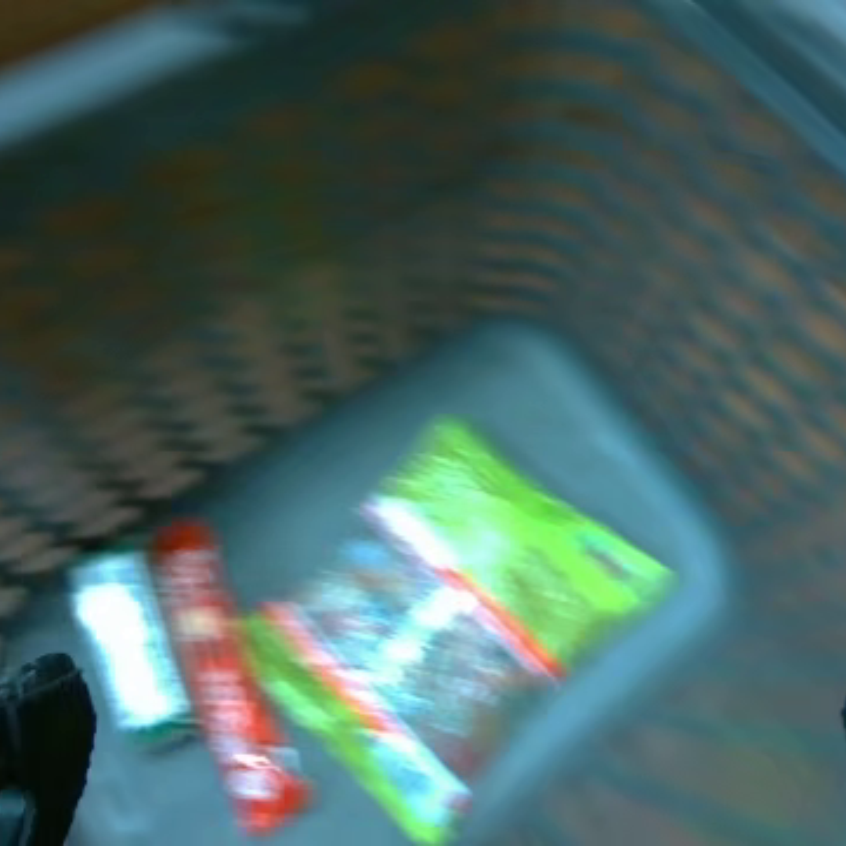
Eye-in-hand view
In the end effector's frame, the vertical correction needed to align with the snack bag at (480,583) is 17.9 centimetres down.
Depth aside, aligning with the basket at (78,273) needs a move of 13.6 centimetres to the left and 0.4 centimetres up.
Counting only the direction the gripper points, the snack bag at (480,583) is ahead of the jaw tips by 25.3 centimetres.
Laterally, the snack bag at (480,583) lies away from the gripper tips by 0.3 centimetres to the right.
